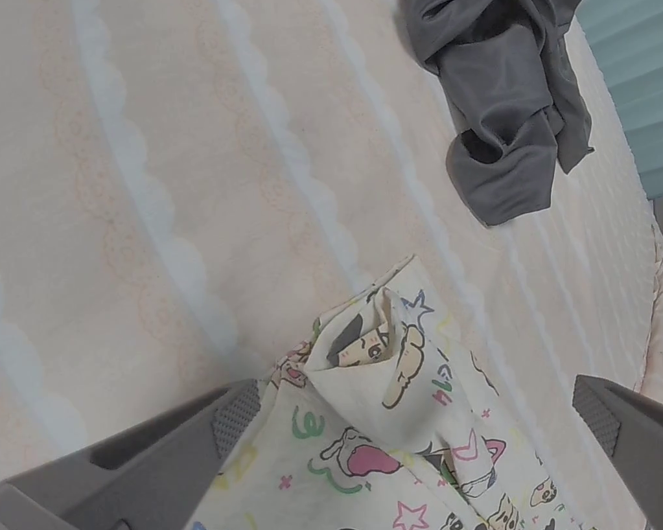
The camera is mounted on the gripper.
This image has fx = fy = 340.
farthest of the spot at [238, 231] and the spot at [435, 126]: The spot at [435, 126].
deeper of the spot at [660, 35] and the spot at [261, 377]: The spot at [660, 35].
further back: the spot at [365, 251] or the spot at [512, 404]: The spot at [512, 404].
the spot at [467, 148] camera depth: 242 millimeters.
